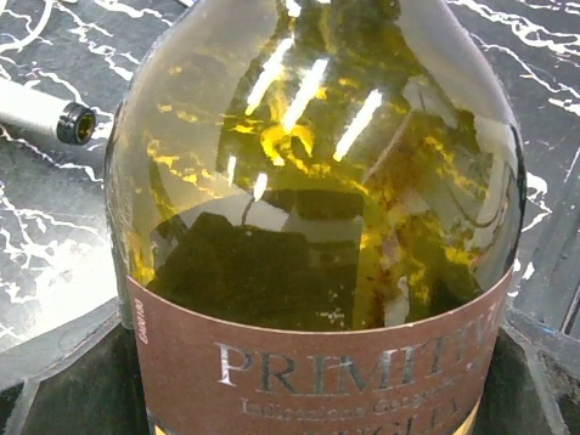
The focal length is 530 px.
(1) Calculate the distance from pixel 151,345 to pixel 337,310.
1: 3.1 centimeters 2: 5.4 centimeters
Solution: 1: 3.1 centimeters
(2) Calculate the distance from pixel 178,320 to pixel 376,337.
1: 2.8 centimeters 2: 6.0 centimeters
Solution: 1: 2.8 centimeters
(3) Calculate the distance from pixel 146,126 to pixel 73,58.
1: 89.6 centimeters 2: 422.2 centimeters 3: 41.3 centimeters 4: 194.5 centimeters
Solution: 3: 41.3 centimeters
